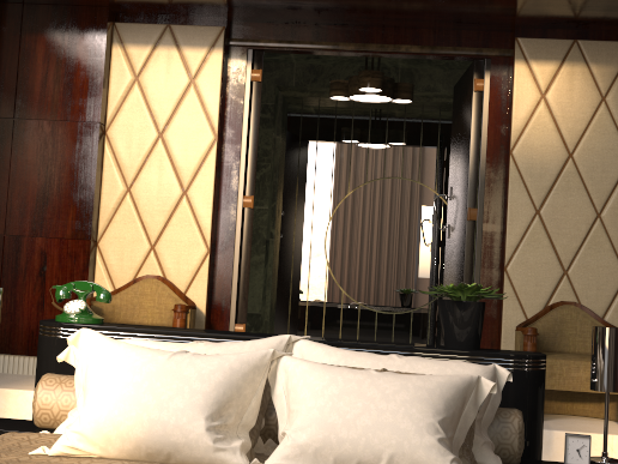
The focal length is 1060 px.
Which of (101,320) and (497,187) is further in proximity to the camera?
(497,187)

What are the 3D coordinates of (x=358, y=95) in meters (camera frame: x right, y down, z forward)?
(0.29, -0.81, 6.26)

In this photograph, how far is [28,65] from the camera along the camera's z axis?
18.0ft

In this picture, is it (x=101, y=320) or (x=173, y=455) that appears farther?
(x=101, y=320)

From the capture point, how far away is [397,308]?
7.28 m

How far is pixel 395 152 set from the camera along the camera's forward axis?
735cm

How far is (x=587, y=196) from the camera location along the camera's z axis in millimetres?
5343

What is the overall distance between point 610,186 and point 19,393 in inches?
119

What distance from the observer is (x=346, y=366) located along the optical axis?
2.75 meters

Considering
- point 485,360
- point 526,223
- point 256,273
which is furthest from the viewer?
point 256,273

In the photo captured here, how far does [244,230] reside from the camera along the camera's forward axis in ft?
18.5

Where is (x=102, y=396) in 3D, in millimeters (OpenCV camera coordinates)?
(-485, 385, 2486)

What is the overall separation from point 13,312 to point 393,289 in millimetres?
2809

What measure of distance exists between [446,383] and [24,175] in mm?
3494

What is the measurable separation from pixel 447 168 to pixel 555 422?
278 cm

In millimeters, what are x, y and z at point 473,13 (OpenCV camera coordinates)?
(808, -1072, 5225)

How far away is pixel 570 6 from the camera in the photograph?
5.01m

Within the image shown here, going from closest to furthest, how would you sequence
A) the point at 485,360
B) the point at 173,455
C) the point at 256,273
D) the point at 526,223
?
the point at 173,455, the point at 485,360, the point at 526,223, the point at 256,273

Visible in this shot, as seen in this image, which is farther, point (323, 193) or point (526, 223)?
point (323, 193)

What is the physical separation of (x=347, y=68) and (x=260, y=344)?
4.35 meters

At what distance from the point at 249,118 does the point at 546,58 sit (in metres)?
1.57

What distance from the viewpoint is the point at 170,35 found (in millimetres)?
5538

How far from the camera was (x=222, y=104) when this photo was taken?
219 inches
